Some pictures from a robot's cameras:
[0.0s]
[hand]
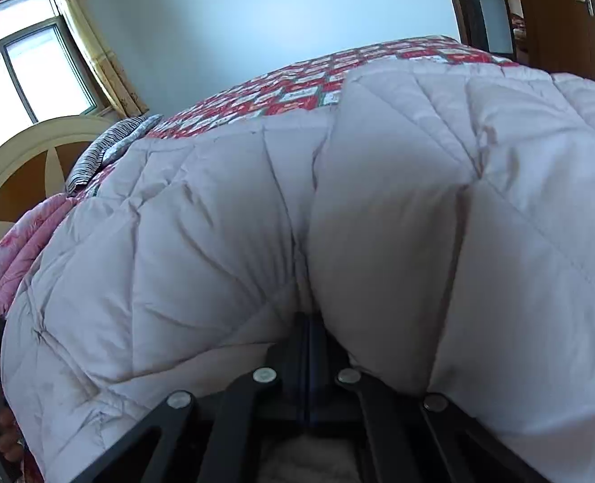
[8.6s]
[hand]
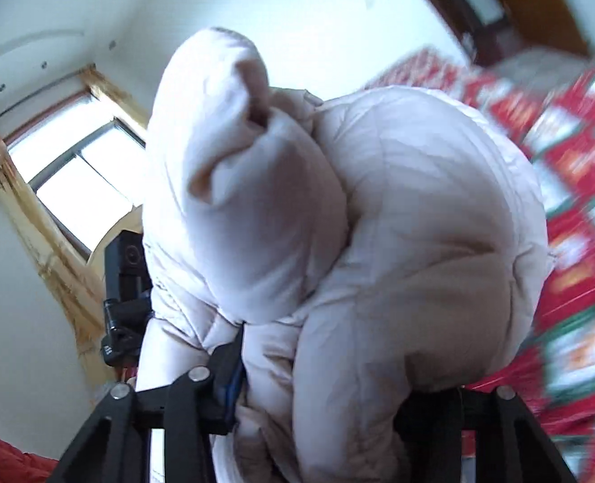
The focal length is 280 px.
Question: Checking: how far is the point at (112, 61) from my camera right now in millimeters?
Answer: approximately 2041 mm

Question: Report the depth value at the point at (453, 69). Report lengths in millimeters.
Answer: approximately 611 mm

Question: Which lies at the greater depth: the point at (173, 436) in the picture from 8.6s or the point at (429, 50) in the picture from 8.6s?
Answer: the point at (429, 50) in the picture from 8.6s

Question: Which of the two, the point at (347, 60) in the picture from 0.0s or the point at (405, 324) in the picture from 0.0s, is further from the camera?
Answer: the point at (347, 60) in the picture from 0.0s

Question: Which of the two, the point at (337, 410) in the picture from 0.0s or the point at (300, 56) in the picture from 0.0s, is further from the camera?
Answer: the point at (300, 56) in the picture from 0.0s

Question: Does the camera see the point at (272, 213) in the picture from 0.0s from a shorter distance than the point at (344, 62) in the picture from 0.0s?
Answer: yes

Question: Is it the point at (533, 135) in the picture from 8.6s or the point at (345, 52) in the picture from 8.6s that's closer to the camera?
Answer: the point at (533, 135) in the picture from 8.6s

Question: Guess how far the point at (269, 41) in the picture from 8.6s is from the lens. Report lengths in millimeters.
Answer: approximately 1909 mm

